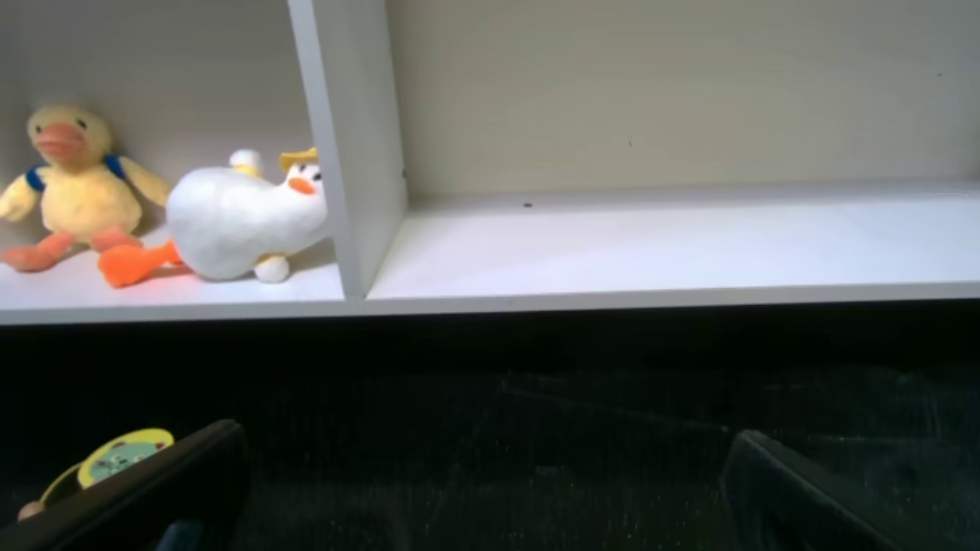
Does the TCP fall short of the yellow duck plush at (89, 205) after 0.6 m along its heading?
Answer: nope
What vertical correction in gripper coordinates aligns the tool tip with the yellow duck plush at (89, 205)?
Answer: down by 57 mm
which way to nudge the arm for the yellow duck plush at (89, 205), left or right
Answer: left
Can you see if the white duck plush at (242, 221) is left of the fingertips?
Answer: yep
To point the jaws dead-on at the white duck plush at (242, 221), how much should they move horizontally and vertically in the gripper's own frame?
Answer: left by 163 mm / down by 46 mm
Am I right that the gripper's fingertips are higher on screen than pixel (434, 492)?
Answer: yep
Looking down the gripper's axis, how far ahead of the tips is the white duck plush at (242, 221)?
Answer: 227 mm
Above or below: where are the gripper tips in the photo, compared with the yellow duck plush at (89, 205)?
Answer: below
